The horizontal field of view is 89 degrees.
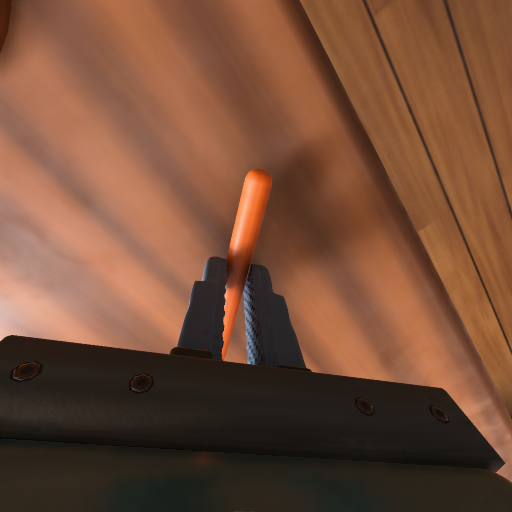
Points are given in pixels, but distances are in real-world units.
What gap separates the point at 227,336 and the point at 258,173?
0.330ft

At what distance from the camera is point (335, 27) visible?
0.506 m

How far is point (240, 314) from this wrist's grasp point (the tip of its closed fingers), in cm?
4.3

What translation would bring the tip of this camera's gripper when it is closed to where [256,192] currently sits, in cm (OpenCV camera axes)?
(1.2, -4.2, -2.4)

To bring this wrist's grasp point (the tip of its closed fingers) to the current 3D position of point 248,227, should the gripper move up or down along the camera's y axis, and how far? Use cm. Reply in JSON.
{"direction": "up", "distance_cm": 2.6}

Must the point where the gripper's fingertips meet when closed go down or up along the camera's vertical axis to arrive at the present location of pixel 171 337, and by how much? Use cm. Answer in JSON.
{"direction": "down", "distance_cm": 4.7}

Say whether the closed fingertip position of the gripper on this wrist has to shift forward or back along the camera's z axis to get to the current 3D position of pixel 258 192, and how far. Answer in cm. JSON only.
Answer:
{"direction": "back", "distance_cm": 2.4}

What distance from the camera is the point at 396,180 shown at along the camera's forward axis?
64.1 cm

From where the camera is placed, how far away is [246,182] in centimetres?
12.9

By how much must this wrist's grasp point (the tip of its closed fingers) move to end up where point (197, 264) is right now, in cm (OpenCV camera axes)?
(-2.5, -0.6, 1.3)

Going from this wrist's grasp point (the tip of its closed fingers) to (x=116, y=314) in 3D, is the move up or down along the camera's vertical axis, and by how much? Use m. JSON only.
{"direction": "down", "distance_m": 0.028}

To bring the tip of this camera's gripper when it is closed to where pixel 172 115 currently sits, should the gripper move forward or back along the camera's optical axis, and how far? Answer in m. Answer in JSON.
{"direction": "back", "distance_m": 0.022}

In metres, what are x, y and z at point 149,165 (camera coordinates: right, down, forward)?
(-0.056, -0.048, 0.138)

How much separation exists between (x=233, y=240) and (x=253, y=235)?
11 mm

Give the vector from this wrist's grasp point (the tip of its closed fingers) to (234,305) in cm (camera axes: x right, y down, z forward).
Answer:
(-0.1, 1.8, 0.4)

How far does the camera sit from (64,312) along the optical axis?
171 mm

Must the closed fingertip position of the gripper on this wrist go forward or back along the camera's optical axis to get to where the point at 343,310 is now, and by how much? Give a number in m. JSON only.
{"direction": "forward", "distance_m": 0.037}

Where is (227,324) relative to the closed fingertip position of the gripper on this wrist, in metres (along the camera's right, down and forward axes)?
(-0.006, 0.031, 0.009)

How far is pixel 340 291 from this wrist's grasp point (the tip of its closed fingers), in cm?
7.8
